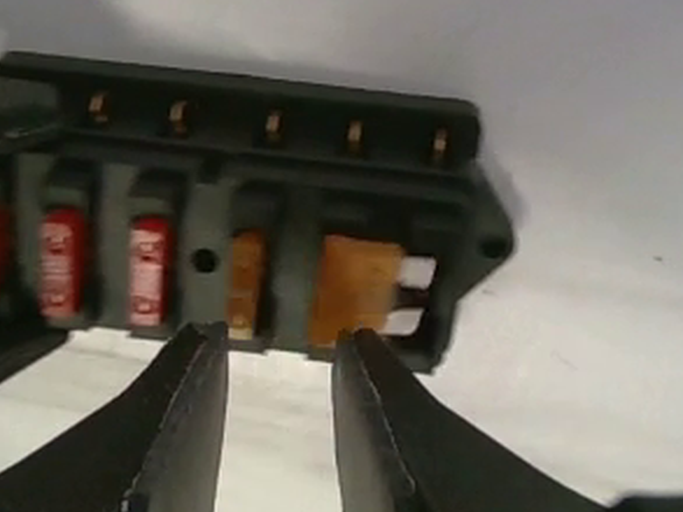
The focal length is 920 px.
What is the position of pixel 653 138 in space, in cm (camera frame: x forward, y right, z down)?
(17.6, 5.9, -2.2)

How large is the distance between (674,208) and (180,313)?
0.099 metres

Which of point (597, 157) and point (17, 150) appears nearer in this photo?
point (17, 150)

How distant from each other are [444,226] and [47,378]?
0.362 feet

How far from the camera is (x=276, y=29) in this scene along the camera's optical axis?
6.70 inches

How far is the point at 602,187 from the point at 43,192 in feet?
0.347

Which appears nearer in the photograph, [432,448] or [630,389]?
[432,448]

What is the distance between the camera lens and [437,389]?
20.8 cm

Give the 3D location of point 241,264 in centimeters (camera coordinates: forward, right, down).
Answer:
(15.3, -1.7, 0.1)

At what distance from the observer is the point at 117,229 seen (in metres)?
0.157

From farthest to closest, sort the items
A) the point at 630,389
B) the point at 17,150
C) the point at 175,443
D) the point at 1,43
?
the point at 630,389, the point at 1,43, the point at 17,150, the point at 175,443

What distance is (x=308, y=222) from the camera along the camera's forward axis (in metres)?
0.155

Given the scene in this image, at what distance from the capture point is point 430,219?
153mm

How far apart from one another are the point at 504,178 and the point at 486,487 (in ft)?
0.353

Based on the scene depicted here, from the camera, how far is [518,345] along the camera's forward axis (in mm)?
201

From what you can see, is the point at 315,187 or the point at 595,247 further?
the point at 595,247

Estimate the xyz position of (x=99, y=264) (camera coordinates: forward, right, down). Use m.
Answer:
(0.160, -0.043, 0.001)

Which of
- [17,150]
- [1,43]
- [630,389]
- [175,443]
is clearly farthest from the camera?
[630,389]

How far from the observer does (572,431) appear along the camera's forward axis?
21.1 cm

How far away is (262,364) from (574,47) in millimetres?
95

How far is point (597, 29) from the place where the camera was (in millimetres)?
167

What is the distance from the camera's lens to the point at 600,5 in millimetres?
165

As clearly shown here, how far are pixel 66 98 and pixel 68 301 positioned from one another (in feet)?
0.116
